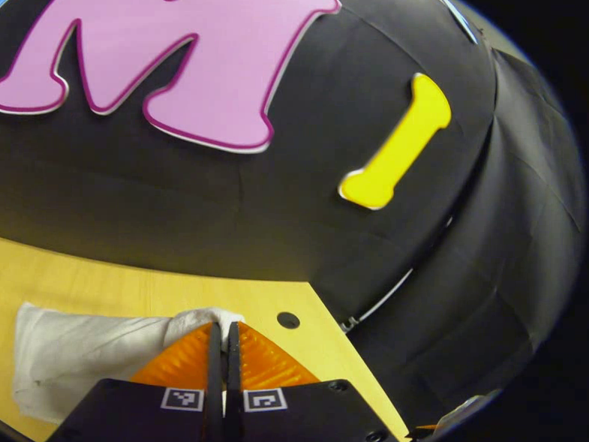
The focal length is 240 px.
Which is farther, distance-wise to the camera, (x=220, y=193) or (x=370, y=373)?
(x=370, y=373)

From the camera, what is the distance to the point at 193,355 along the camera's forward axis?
8.7 centimetres

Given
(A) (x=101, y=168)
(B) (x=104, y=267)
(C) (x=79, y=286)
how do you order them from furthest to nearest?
(B) (x=104, y=267) → (C) (x=79, y=286) → (A) (x=101, y=168)

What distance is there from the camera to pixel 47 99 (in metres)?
0.115

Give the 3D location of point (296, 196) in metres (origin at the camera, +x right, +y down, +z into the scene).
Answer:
(0.003, -0.040, 0.359)

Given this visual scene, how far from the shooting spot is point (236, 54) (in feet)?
0.615

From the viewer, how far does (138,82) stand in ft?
0.544

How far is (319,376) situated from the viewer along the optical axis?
1.237 feet

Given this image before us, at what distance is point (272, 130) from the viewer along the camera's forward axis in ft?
0.879

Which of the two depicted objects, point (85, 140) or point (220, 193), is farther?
point (220, 193)

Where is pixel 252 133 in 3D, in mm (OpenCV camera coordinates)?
(-44, -116, 262)

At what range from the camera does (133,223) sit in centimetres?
29.5

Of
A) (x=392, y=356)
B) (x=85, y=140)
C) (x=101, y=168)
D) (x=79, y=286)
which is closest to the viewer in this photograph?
(x=85, y=140)

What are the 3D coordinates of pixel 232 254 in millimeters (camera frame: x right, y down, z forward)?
(-110, 70, 417)

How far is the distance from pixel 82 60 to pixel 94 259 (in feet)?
1.278

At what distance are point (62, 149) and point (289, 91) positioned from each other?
11.34 inches

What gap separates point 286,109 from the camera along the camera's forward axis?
0.263 meters

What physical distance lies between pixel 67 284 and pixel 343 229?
0.527m

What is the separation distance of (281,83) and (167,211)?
0.807ft

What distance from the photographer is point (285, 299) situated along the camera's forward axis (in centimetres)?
53.6

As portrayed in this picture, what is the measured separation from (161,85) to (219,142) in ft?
0.330

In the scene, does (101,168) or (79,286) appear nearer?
(101,168)

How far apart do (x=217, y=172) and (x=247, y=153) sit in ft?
0.153
